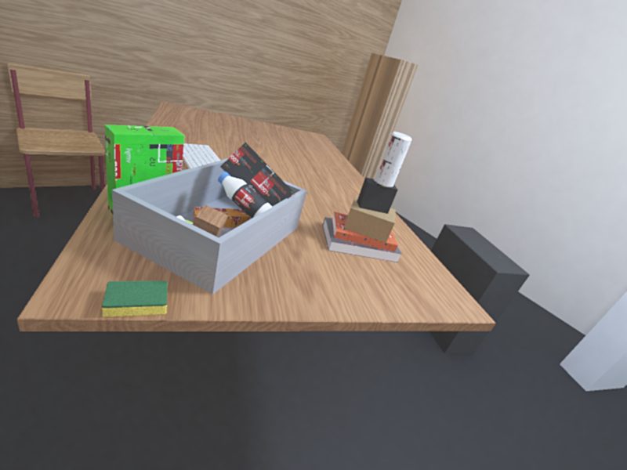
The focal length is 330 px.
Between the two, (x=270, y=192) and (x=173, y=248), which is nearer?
(x=173, y=248)

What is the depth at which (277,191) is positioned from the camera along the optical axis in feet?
2.744

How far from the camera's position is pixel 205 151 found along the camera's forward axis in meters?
1.270

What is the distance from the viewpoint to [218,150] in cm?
137.2

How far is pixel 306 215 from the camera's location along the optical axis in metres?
1.059

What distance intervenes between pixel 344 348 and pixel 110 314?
5.057 ft

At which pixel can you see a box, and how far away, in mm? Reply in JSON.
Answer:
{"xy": [376, 197], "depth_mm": 899}

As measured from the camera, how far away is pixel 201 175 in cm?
87.3

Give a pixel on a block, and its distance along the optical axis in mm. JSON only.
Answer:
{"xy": [210, 220], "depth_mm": 646}

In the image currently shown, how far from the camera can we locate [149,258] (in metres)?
0.690

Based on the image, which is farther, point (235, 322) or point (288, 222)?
point (288, 222)

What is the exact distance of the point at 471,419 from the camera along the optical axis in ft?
5.613

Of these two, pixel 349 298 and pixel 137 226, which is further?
pixel 349 298

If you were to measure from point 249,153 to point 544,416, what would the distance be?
2140 millimetres

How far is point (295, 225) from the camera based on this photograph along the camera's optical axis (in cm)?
95.2

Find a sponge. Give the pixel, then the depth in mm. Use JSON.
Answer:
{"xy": [135, 298], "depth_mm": 562}

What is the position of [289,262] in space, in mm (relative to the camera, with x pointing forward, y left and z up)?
(815, 58, -66)

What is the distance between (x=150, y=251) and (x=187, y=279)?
9.8cm

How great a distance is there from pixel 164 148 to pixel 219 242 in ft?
1.054

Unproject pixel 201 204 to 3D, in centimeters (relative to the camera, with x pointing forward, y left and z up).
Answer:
(92.8, 31.0, 8.4)
